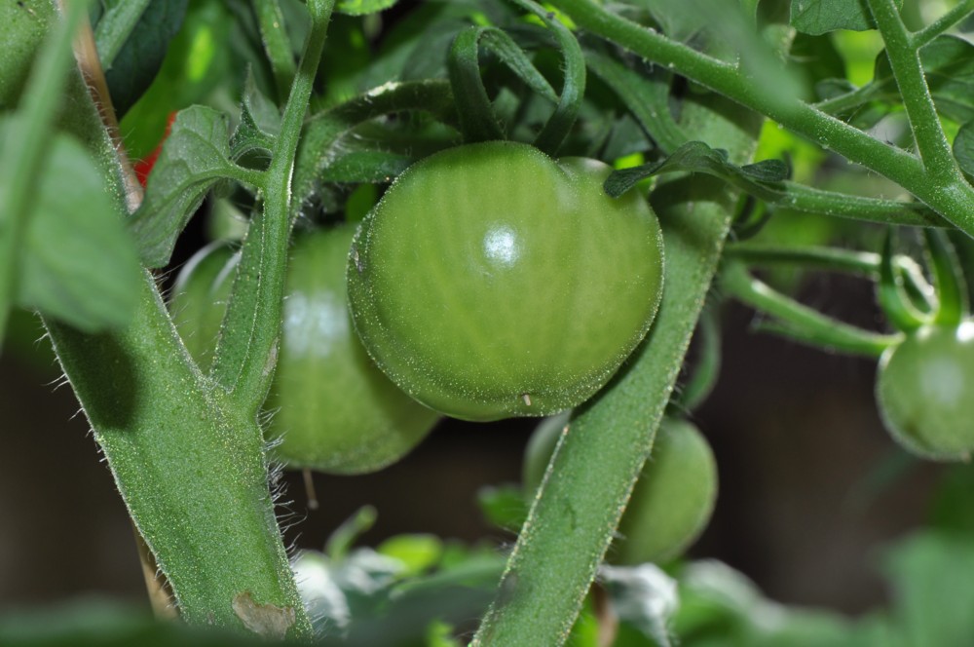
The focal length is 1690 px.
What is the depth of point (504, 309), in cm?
26.8
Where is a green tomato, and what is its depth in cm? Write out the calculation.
Location: (503, 282)
Edges: (351, 296), (660, 264)
Size in the image = sqrt((660 - 351)^2 + (296 - 264)^2) = 311 px
Physical size: about 5.0 cm
Depth = focal length * physical size / size in the image = 1690 * 5.0 / 311 = 27.2 cm
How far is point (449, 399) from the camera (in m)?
0.281
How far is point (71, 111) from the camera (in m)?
0.251
